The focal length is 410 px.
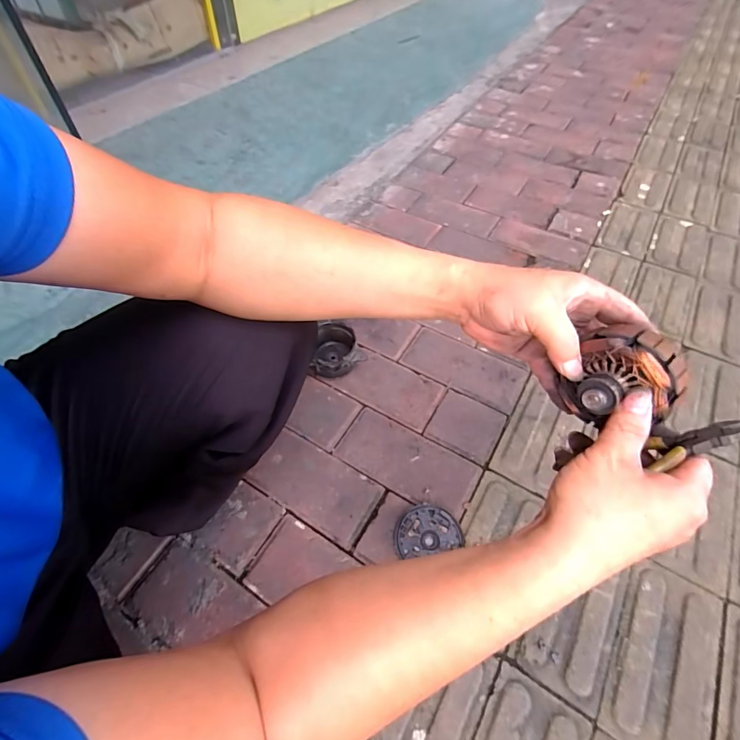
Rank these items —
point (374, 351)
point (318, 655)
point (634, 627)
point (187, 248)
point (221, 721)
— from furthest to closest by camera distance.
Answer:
point (374, 351) > point (634, 627) > point (187, 248) > point (318, 655) > point (221, 721)

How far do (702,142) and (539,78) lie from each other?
710mm

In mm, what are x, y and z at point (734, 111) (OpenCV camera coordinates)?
(1419, -1015, 1683)

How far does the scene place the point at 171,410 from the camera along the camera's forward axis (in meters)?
0.380

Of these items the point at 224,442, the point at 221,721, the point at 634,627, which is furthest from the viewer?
the point at 634,627

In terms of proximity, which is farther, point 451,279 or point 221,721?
point 451,279

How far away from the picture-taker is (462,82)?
171.3 cm

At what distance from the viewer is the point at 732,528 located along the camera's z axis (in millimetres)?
668

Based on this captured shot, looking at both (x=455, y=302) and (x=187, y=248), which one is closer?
(x=187, y=248)

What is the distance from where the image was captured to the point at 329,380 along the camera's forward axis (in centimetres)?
79.1

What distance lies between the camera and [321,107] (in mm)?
1306

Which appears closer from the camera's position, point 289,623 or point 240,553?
point 289,623

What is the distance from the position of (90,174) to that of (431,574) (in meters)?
0.325

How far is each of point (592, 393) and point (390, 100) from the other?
1.527 metres

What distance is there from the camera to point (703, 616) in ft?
1.931

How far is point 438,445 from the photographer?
0.724 meters

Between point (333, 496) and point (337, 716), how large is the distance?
0.418 metres

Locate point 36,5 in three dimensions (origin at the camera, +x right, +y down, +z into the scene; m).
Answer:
(-0.912, -0.996, 1.048)

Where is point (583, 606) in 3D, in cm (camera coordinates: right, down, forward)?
(29.0, 32.4, 58.7)

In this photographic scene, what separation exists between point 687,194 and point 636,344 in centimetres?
132.4

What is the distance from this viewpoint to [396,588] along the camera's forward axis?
28.0cm

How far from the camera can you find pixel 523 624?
0.251m

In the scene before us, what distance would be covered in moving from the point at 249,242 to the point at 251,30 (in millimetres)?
1737
